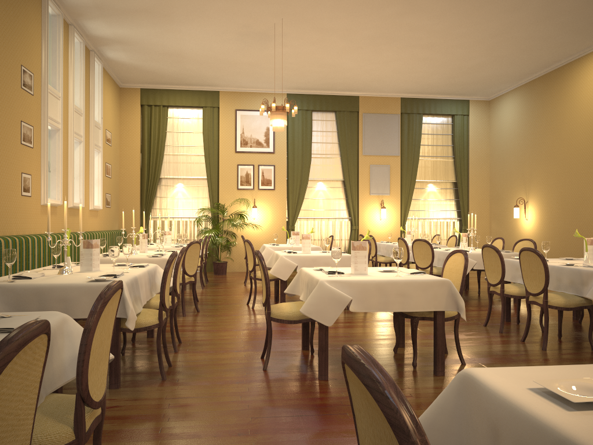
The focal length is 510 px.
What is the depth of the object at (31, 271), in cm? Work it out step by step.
Edge pixels: (19, 272), (44, 271)
True size ≈ 20.3 cm
Size in pixels = √((44 − 19)² + (272 − 271)²) = 25 px
Depth = focal length × true size / size in pixels = 510 × 20.3 / 25 = 414.1 cm
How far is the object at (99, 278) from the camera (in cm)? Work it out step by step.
Edge pixels: (86, 279), (115, 279)
True size ≈ 20.7 cm
Size in pixels = 115 − 86 = 29 px
Depth = focal length × true size / size in pixels = 510 × 20.7 / 29 = 364.0 cm
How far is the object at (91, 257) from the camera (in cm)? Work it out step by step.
Edge pixels: (90, 239), (90, 271)
True size ≈ 28.2 cm
Size in pixels = 271 − 239 = 32 px
Depth = focal length × true size / size in pixels = 510 × 28.2 / 32 = 449.4 cm
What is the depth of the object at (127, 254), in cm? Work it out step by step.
Edge pixels: (128, 244), (126, 269)
True size ≈ 23.4 cm
Size in pixels = √((128 − 126)² + (269 − 244)²) = 25 px
Depth = focal length × true size / size in pixels = 510 × 23.4 / 25 = 477.4 cm
